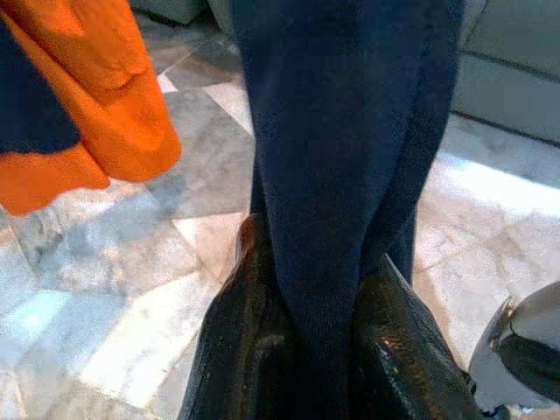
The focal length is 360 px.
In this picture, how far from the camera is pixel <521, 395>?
35.7 cm
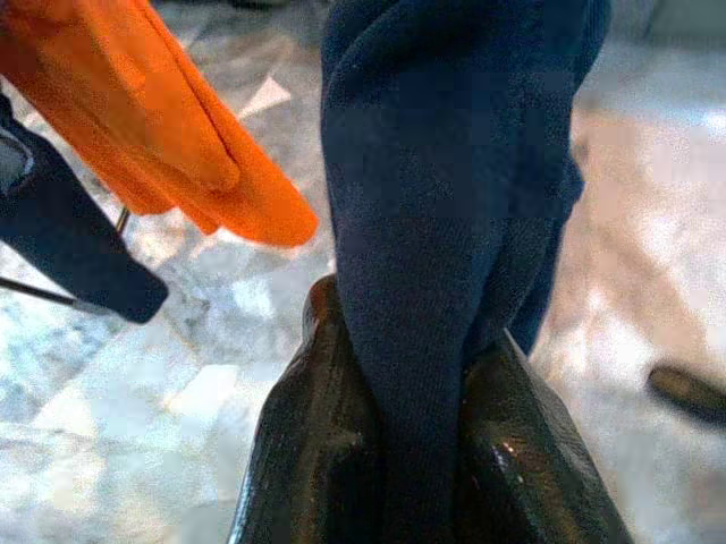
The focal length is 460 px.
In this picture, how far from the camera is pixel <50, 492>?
84.6 cm
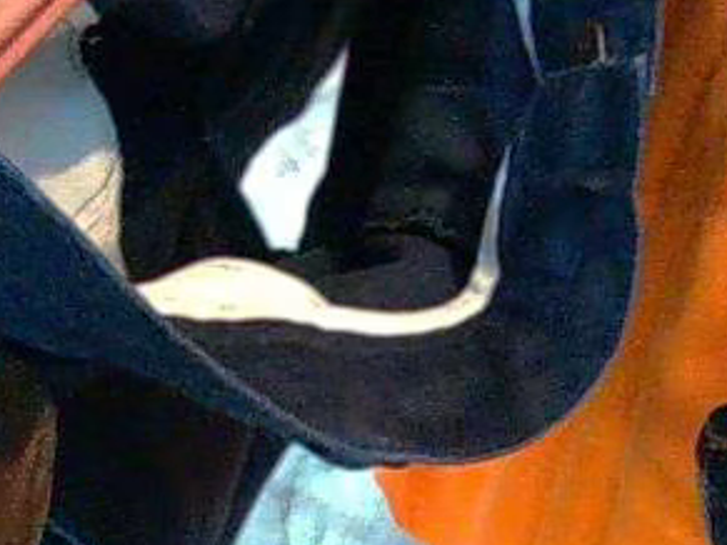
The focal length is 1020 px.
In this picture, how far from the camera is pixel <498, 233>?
22.8 cm
